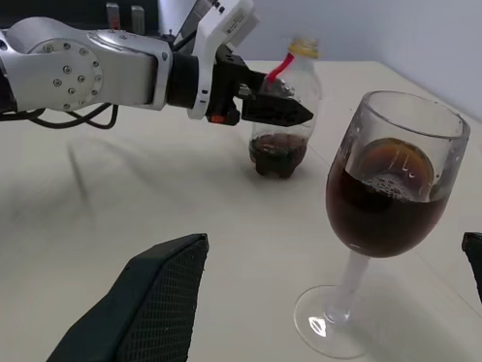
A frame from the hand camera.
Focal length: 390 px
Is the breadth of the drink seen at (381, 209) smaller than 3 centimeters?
No
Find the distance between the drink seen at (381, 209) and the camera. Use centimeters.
20.9 centimeters
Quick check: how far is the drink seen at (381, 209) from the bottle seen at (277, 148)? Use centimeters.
22.7 centimeters
